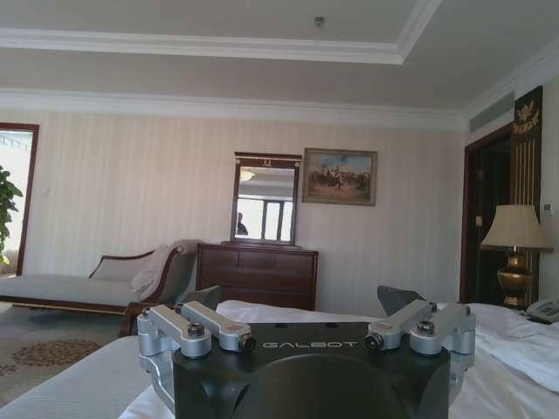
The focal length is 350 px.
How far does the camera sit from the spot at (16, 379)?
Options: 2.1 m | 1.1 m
2.1 m

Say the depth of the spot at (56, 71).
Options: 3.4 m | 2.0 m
3.4 m

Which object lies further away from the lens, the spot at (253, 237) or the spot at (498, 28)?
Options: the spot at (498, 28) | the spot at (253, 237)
the spot at (253, 237)

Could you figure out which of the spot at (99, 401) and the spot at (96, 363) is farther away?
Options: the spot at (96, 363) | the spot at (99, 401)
the spot at (96, 363)

